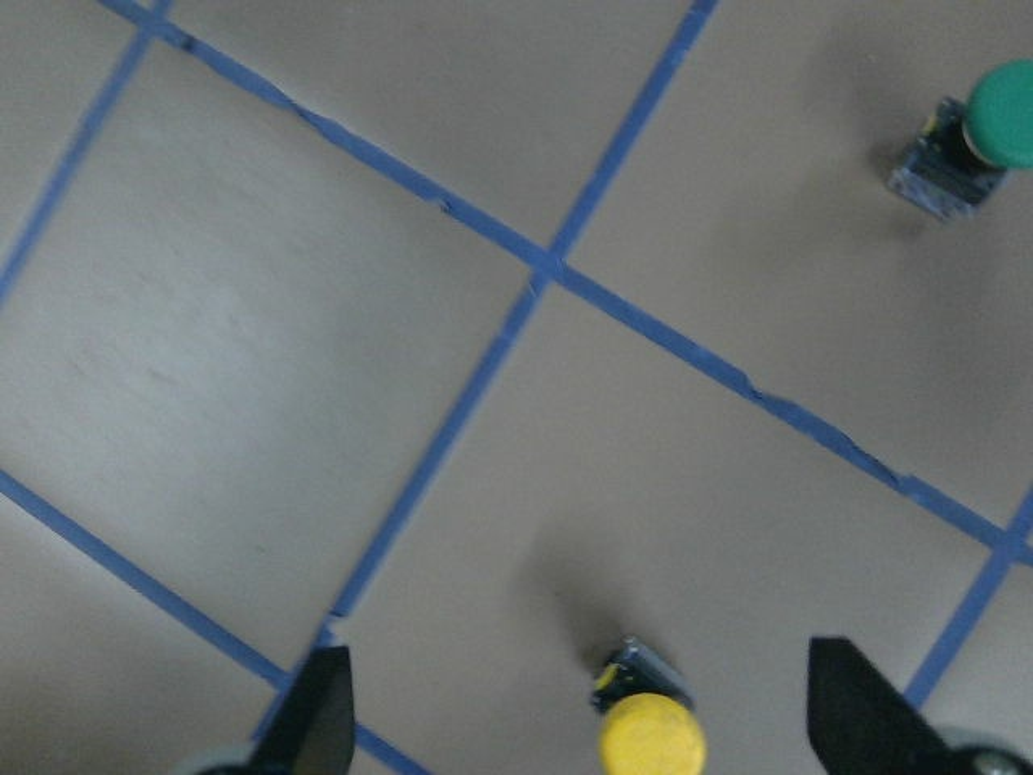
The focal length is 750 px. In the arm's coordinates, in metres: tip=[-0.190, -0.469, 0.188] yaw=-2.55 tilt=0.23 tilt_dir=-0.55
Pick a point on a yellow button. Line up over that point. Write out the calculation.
Yellow button: pixel (651, 735)
Where the gripper would land: (587, 548)
Offset right in the image ≈ 0.023 m
Offset up in the image ≈ -0.061 m
Image right, in the arm's axes = (cos(yaw), sin(yaw)) = (cos(-2.55), sin(-2.55)) = (-0.830, -0.558)
Image up, in the arm's axes = (-sin(yaw), cos(yaw)) = (0.558, -0.830)
Move = offset right × image right + offset up × image up = 0.023 × (-0.830, -0.558) + (-0.061) × (0.558, -0.830) = (-0.053, 0.038) m
New position = tip + move = (-0.190, -0.469) + (-0.053, 0.038) = (-0.243, -0.431) m
Distance to move = √((-0.053)² + 0.038²) = 0.065 m
Lined up before the move (within 0.02 m)? 0.065 ≥ 0.02, so no
